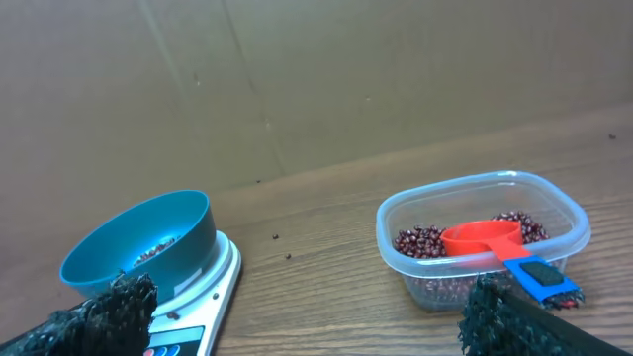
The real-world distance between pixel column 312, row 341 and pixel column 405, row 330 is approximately 85 mm.
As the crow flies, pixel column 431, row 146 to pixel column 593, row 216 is 279 mm.
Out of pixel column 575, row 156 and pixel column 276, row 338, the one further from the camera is pixel column 575, row 156.
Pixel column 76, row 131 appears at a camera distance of 658 mm.
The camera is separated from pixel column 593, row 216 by 333 mm.
